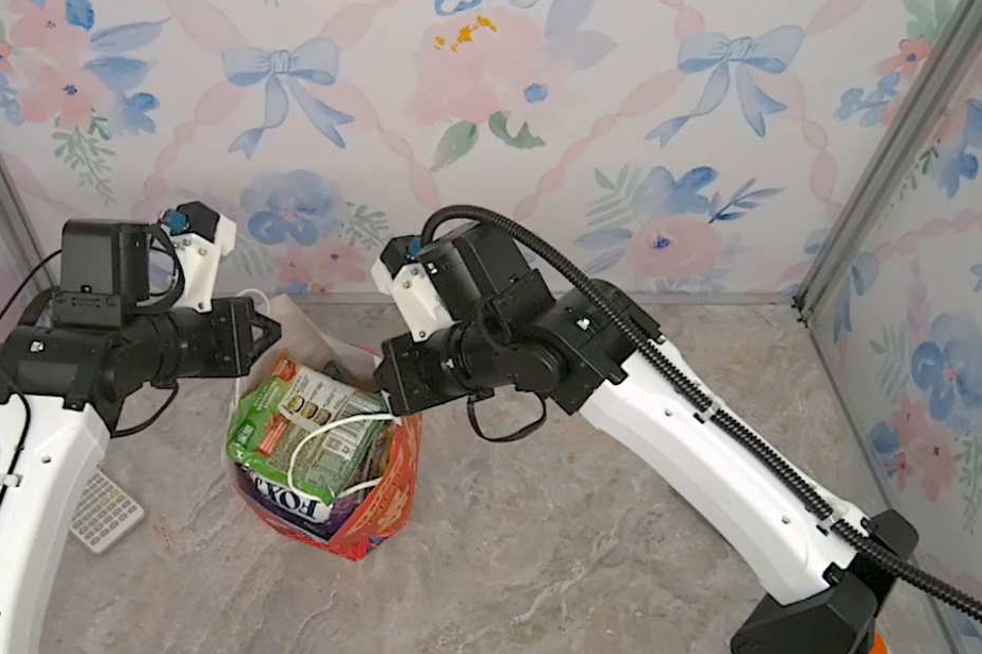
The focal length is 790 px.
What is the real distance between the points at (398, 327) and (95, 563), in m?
0.533
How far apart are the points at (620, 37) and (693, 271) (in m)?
0.419
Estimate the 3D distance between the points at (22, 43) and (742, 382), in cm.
104.6
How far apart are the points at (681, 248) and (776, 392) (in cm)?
25.3
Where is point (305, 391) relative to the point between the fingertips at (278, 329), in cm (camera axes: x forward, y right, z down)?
3.6, 2.3, 6.0
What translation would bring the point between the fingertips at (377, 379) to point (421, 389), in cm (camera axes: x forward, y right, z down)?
-9.5, 3.8, 0.9
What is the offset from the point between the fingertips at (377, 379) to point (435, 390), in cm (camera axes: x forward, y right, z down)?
-9.4, 5.0, 1.0
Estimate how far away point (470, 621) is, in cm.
90.8
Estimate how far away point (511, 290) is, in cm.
56.5
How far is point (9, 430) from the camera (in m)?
0.485
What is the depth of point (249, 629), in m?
0.905
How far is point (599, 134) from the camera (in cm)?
105.9
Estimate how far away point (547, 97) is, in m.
1.018
